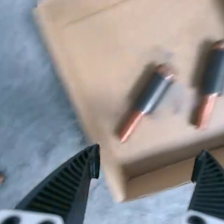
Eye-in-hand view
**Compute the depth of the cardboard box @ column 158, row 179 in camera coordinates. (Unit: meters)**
The cardboard box @ column 158, row 179 is at a depth of 0.157m.

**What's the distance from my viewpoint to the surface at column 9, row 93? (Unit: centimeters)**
The depth of the surface at column 9, row 93 is 19.0cm.

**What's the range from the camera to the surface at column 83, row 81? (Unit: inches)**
From the lens, the surface at column 83, row 81 is about 7.2in away.

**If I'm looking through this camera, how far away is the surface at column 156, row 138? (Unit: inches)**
In this image, the depth of the surface at column 156, row 138 is roughly 7.1in.

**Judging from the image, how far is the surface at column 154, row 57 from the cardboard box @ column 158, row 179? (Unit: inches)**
The straight-line distance between the surface at column 154, row 57 and the cardboard box @ column 158, row 179 is 3.9in.

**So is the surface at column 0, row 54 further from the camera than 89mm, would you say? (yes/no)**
yes

